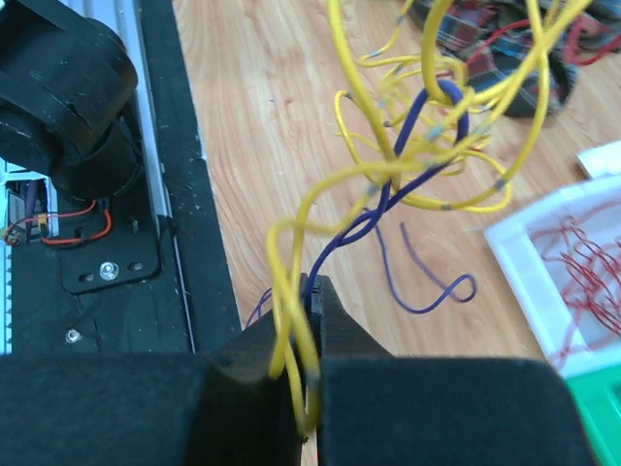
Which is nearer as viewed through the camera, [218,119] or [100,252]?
[100,252]

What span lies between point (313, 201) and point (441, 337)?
15.1 cm

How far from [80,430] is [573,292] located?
1.267 ft

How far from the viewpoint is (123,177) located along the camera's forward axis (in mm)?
330

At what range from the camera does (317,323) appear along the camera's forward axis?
0.320ft

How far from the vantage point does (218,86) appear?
407 millimetres

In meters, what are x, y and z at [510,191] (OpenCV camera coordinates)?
(0.183, -0.038, 0.370)

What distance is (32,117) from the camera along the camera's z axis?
0.737 feet

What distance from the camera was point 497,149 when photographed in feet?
1.297

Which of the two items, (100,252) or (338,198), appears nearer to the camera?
(100,252)

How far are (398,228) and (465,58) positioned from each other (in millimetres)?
205

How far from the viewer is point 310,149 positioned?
38.4 centimetres

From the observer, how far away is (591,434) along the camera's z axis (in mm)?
269

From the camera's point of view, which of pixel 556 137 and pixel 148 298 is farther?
pixel 556 137

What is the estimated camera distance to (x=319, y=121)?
396 millimetres

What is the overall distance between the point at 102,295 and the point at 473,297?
28.9 cm

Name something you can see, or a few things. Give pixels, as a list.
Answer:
- dark blue cable [379, 207]

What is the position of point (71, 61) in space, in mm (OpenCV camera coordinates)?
(-133, -95, 236)
